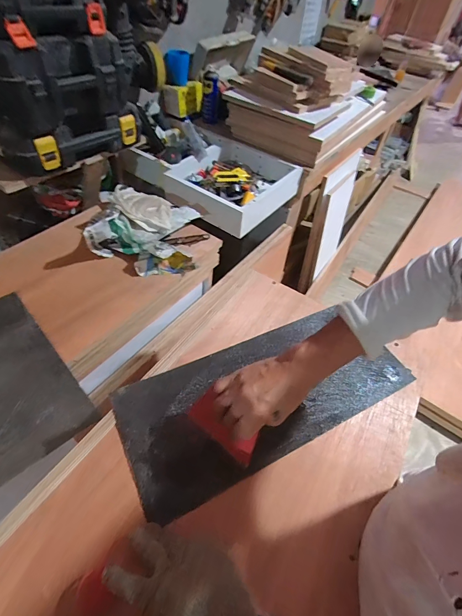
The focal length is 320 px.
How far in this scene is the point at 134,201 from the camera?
0.90 metres

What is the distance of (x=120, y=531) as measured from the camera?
39.0cm

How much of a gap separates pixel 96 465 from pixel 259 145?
126.7 centimetres

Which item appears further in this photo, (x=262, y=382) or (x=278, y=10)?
(x=278, y=10)

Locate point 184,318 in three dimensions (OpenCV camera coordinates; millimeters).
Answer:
(-144, 33, 982)

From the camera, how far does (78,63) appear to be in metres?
0.78

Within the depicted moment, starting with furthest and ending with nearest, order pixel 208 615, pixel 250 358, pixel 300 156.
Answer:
pixel 300 156, pixel 250 358, pixel 208 615

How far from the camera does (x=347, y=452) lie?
47.8cm

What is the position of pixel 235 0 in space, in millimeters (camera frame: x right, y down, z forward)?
(20, -1304, 1351)

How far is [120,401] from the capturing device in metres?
0.49

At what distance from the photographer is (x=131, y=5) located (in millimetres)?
963

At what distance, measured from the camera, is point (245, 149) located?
1.30 m

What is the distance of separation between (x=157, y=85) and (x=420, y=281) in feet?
4.21

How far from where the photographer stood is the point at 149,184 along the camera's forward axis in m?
1.32

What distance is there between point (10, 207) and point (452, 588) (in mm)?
1369

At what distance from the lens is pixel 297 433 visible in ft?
1.59

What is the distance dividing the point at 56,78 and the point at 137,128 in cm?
28.4

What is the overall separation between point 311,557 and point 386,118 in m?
1.94

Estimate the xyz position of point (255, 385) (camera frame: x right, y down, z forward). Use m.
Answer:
(0.031, 0.096, 0.397)

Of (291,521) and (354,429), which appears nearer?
(291,521)

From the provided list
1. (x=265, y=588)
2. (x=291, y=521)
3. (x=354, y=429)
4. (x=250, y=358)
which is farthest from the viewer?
(x=250, y=358)

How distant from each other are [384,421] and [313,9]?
2.35m

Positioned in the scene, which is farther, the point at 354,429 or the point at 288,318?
the point at 288,318
